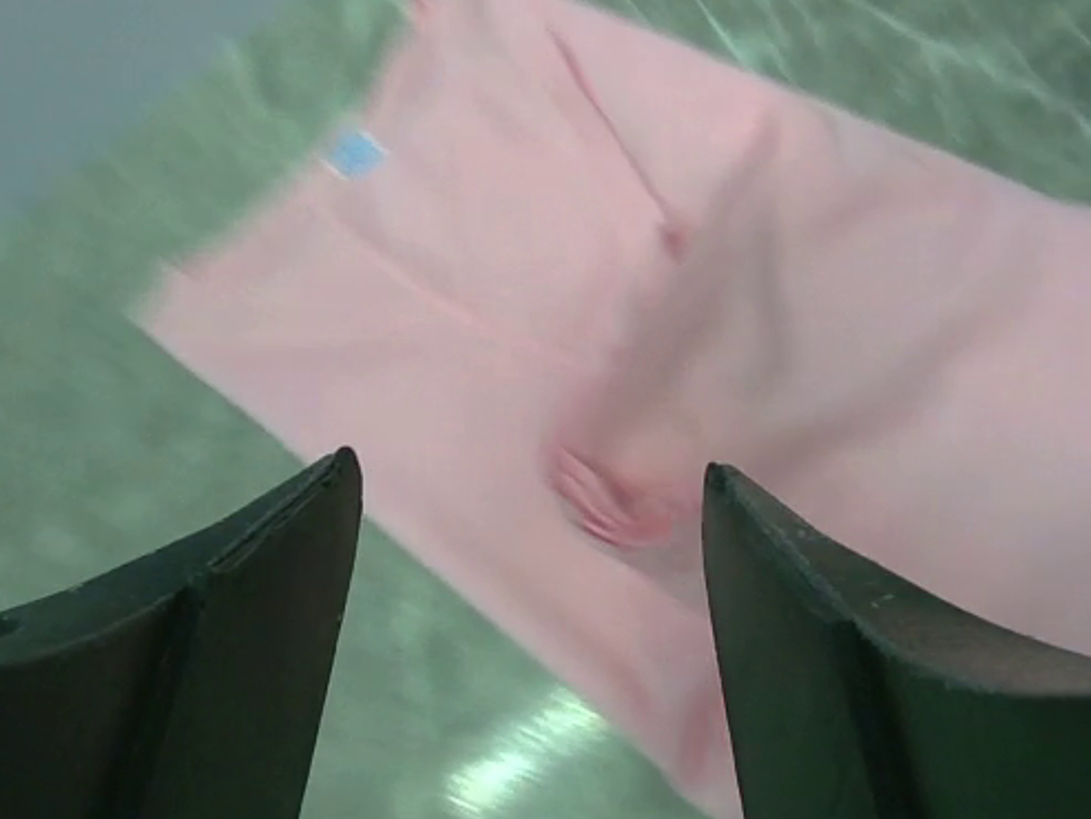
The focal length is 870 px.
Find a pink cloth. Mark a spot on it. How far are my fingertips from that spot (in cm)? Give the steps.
Where the fingertips would meet: pixel (528, 480), depth ≈ 14.9 cm
Pink cloth: pixel (622, 262), depth ≈ 35.2 cm
Ahead = object depth − fingertip depth = 35.2 − 14.9 = 20.3 cm
Right of the fingertips ≈ 3.0 cm
Down from the fingertips ≈ -6.4 cm
Straight-line distance = √(ahead² + right² + down²) = √(20.3² + 3.0² + (-6.4)²) = 21.5 cm
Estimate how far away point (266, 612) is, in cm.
10.4
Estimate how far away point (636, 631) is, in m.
0.307
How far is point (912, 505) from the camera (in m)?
0.298
